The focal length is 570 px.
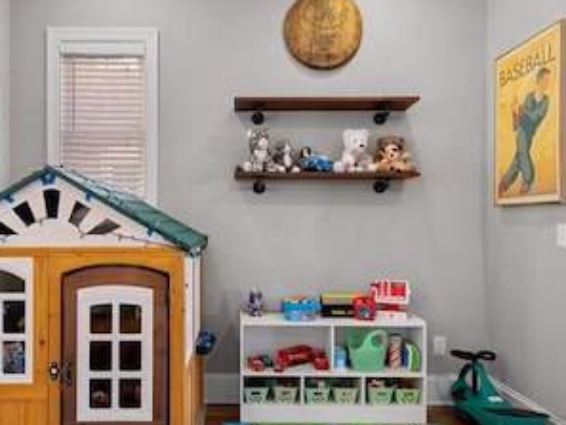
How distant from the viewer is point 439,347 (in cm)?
390

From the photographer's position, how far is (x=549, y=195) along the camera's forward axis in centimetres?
306

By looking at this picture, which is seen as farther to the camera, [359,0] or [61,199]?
[359,0]

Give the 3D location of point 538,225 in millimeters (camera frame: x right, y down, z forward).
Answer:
(1384, 71, 3246)

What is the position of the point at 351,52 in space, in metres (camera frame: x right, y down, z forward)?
(0.44, -1.07, 3.82)

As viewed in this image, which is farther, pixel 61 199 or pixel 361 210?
pixel 361 210

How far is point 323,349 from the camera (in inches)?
147

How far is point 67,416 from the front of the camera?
7.73ft

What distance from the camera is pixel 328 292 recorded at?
3.83 m

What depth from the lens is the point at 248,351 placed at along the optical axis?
3730 mm

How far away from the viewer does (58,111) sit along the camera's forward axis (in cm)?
370

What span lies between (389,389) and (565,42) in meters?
2.11

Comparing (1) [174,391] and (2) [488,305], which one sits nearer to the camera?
(1) [174,391]

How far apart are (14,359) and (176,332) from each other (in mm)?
700

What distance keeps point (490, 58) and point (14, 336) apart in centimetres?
329

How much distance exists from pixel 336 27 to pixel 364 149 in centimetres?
83

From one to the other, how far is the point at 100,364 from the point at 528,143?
100.0 inches

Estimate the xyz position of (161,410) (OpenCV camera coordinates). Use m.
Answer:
(-0.52, 0.84, 2.40)

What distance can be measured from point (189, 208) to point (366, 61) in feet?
5.07

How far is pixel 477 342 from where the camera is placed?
3.92 metres

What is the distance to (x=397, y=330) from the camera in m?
3.78
